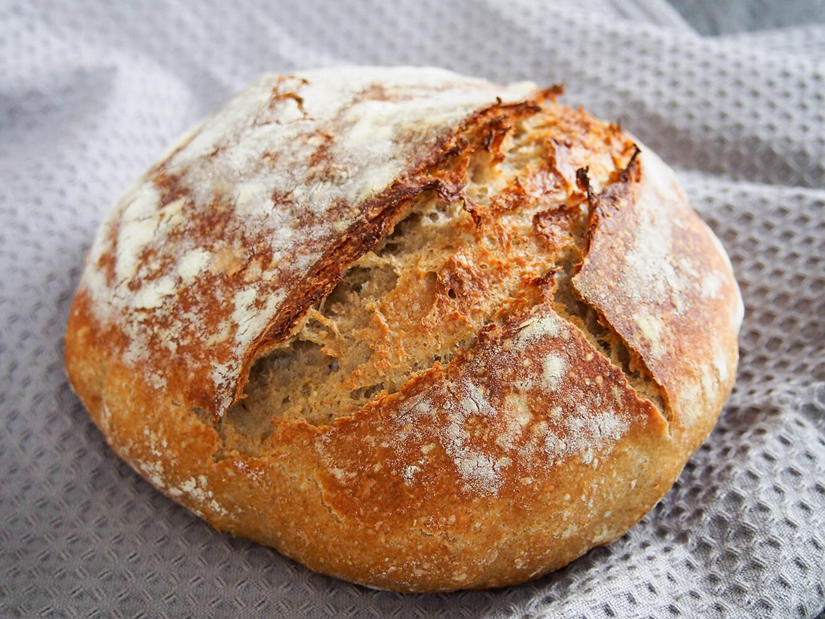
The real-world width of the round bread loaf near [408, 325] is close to 21.0 centimetres.
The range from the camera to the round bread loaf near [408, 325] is 35.3 centimetres.
